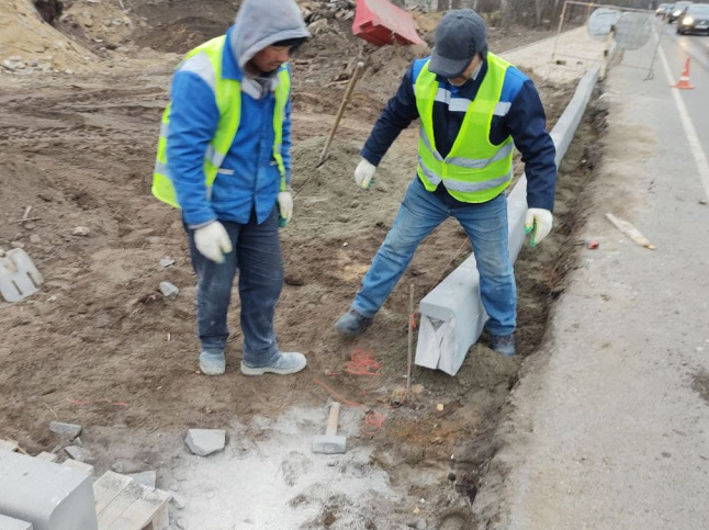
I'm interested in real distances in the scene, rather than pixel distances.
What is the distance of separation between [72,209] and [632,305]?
4.78 m

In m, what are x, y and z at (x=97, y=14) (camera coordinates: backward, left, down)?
(-19.74, 7.96, -7.75)

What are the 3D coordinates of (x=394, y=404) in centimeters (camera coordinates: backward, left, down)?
(-350, -22, 75)

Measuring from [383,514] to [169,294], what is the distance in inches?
95.7

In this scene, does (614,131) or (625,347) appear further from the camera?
(614,131)

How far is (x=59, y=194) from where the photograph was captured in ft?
19.7

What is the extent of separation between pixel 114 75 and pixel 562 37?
2068 cm

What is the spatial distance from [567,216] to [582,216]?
0.30m

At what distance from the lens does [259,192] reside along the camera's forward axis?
315 centimetres

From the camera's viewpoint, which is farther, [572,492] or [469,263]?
[469,263]

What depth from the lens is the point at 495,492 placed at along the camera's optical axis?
109 inches

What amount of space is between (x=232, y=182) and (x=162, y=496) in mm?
1393

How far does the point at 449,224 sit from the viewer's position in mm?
5908

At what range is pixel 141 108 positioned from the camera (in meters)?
10.1

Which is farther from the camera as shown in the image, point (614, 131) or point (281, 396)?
point (614, 131)

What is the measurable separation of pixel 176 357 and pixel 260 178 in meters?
1.38

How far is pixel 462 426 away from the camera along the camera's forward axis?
131 inches

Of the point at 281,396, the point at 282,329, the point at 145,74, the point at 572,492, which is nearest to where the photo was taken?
the point at 572,492

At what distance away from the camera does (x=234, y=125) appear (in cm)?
289

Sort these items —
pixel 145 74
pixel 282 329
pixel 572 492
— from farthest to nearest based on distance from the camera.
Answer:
pixel 145 74 → pixel 282 329 → pixel 572 492

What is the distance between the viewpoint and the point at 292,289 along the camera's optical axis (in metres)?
4.87

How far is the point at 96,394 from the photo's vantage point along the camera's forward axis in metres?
3.51

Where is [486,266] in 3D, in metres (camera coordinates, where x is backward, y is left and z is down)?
(-3.68, -0.76, 0.01)
